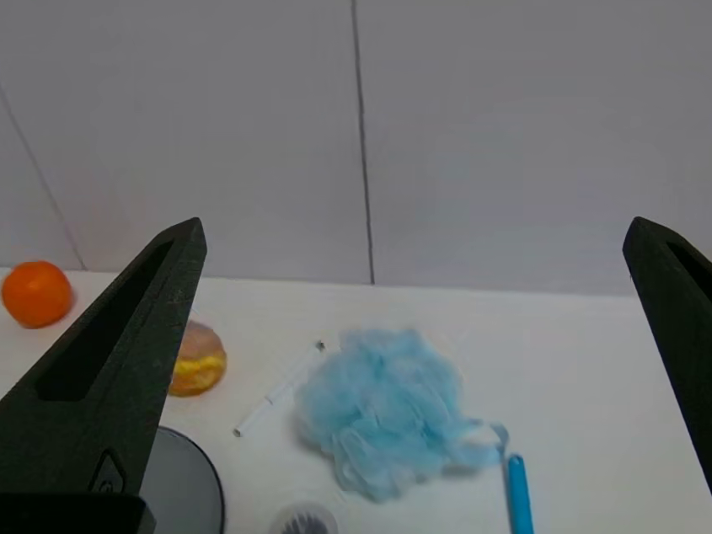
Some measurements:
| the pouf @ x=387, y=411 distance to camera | 48.6 centimetres |
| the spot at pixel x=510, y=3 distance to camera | 47.3 centimetres |
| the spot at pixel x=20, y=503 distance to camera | 6.1 centimetres |
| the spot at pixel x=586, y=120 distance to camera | 53.2 centimetres |
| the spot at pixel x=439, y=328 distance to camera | 66.0 centimetres |
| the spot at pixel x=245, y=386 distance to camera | 60.3 centimetres |
